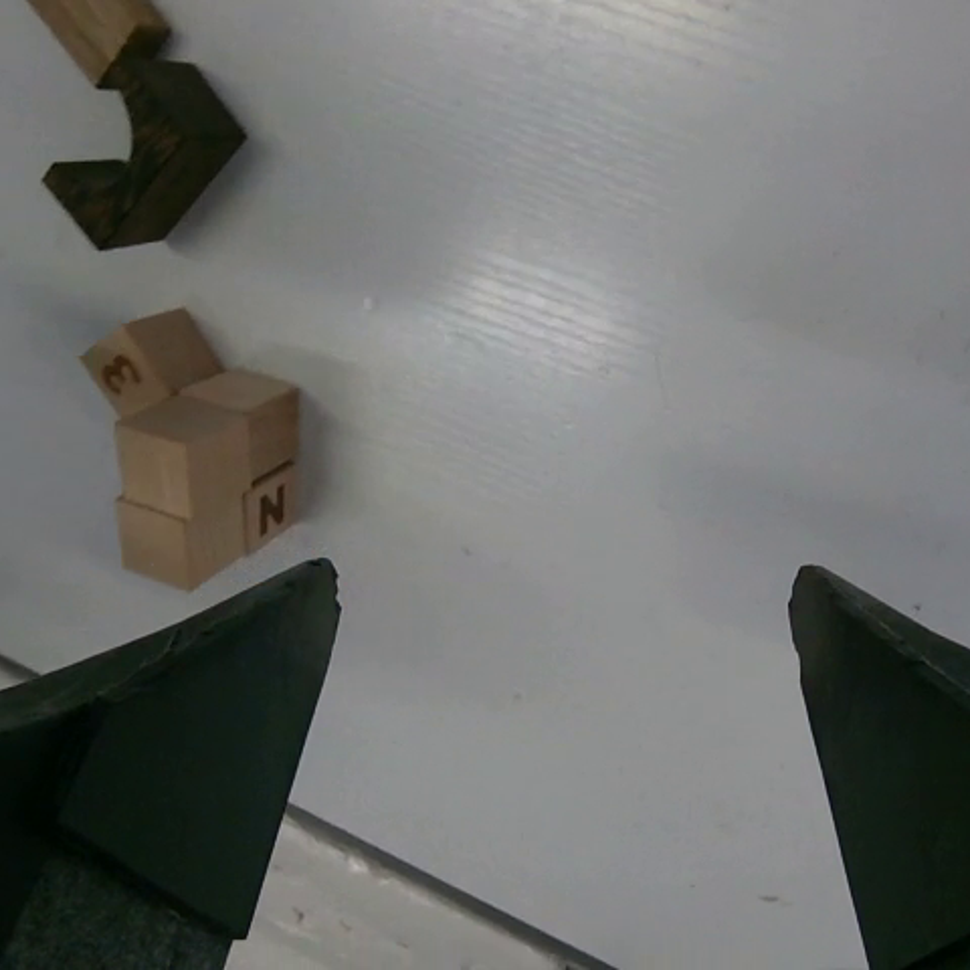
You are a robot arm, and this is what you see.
If the pale tan block at [172, 550] were knocked straight sideways toward the closer of the photo's left and right edges, which edge would it head for, left or right?
A. left
B. right

A

To set a cup down right next to the plain cube at [184, 449], which side of the image should it go on, left or right?
A. right
B. left

B

